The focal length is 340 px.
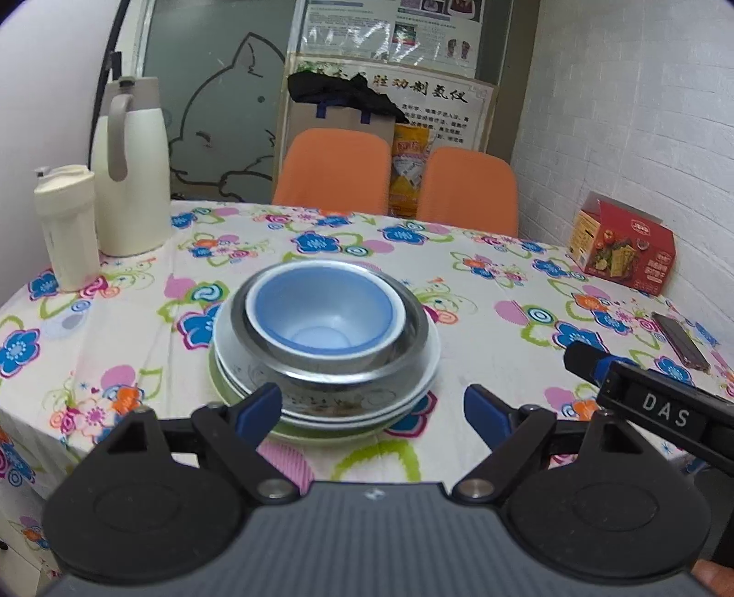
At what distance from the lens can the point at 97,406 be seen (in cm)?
19.1

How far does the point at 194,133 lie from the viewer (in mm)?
1359

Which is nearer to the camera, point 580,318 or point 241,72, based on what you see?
point 580,318

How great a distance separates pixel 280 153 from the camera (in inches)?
54.47

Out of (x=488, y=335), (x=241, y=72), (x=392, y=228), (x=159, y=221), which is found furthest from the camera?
(x=241, y=72)

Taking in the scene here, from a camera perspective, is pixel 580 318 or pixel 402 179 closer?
pixel 580 318

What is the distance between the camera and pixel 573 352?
169 millimetres

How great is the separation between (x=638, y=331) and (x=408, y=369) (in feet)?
1.486

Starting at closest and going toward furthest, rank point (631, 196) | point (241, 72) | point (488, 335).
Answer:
point (488, 335)
point (631, 196)
point (241, 72)

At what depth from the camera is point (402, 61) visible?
122.6 cm

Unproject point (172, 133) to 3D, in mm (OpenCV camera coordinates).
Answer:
(-1049, -869, 1341)

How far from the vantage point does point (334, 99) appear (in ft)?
3.766

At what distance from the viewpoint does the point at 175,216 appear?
548 millimetres

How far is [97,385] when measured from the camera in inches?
8.14

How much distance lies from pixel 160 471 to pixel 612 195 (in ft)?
3.572

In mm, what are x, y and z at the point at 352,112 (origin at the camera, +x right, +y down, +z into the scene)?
(-104, -754, 1188)

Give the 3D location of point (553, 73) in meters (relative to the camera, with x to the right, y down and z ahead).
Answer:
(0.719, -0.954, 1.030)

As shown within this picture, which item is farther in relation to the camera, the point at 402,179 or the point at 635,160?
the point at 402,179

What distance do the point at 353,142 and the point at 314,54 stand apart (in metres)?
0.651

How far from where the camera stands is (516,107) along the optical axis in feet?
4.334

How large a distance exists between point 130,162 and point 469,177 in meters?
1.015

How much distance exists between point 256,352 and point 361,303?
10.7cm

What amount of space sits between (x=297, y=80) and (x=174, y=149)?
77.2 cm
